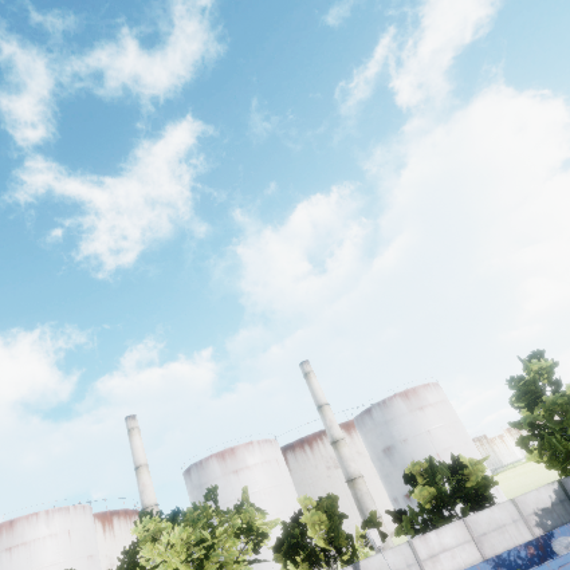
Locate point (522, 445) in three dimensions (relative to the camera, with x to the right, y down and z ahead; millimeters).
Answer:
(13100, 9263, 24358)

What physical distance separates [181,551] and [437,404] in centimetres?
4375

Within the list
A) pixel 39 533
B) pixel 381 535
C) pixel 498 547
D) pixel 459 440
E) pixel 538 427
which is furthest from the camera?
pixel 459 440

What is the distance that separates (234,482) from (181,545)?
29.0 m

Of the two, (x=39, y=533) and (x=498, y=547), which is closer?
(x=498, y=547)

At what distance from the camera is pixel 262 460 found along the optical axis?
4953 cm

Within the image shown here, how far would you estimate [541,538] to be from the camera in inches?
716

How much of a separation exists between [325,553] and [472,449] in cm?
4092

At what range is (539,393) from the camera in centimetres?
2454

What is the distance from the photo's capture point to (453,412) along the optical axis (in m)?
57.6

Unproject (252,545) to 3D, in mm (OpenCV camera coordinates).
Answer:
(-1763, 14096, 21509)

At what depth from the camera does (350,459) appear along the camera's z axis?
167 ft

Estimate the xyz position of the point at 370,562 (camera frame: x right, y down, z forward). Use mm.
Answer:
(3933, 13076, 19092)

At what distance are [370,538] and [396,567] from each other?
2.26 meters

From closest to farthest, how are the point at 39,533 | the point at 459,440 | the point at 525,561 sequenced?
1. the point at 525,561
2. the point at 39,533
3. the point at 459,440

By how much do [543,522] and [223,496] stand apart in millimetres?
34442

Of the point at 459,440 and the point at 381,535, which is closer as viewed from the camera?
the point at 381,535

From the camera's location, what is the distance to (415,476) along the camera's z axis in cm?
2550

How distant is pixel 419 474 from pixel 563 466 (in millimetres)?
7249

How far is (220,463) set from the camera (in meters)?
48.2

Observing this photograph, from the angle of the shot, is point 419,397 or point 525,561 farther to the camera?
point 419,397

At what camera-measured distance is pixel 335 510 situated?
22.5 meters

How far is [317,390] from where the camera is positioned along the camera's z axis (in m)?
55.8
